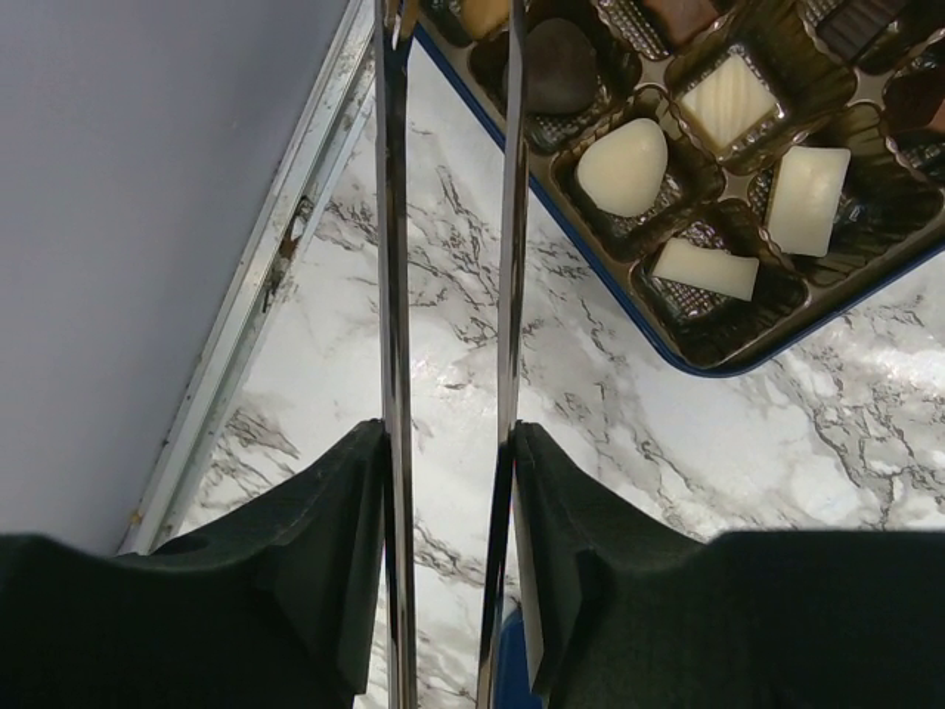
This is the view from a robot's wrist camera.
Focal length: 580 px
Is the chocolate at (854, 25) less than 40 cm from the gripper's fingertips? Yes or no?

yes

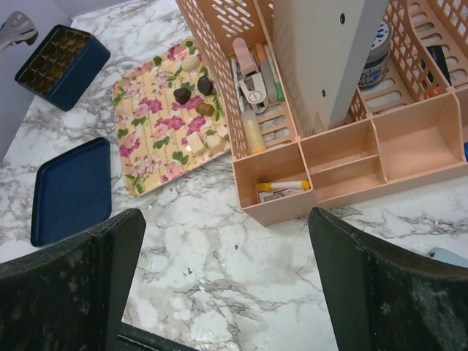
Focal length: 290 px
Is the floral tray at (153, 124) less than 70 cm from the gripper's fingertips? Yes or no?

yes

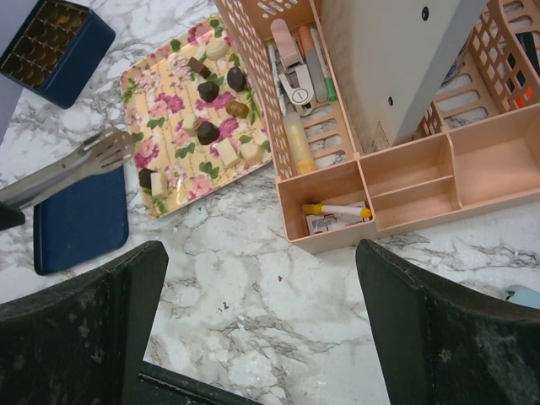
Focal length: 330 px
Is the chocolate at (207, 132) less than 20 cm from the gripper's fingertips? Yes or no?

no

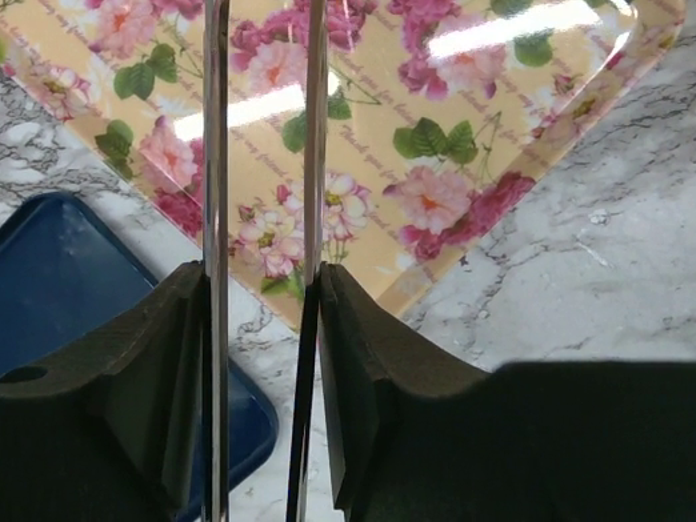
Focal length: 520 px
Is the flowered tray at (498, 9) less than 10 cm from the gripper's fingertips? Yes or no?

no

